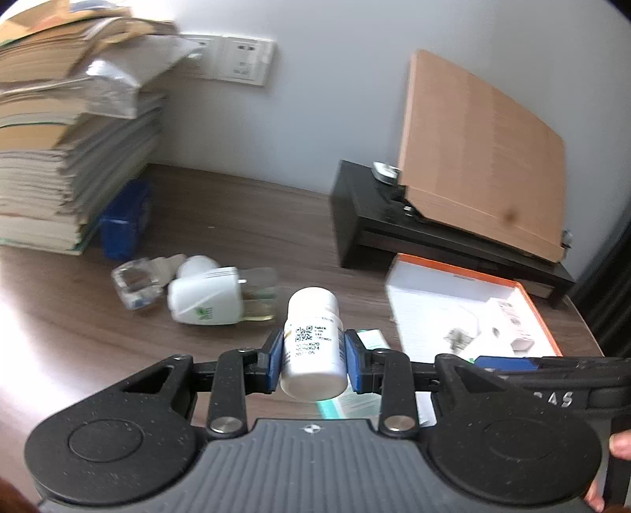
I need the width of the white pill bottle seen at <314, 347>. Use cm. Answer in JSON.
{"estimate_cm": 2.9}
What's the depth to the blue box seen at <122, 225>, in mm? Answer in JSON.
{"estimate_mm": 247}
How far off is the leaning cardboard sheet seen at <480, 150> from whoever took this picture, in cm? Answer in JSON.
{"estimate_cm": 37.4}
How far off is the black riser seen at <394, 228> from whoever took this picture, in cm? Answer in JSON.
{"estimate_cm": 33.6}
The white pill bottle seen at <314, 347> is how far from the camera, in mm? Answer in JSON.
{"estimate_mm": 128}
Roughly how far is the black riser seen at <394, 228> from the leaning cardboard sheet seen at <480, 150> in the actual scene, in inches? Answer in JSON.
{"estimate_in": 8.5}
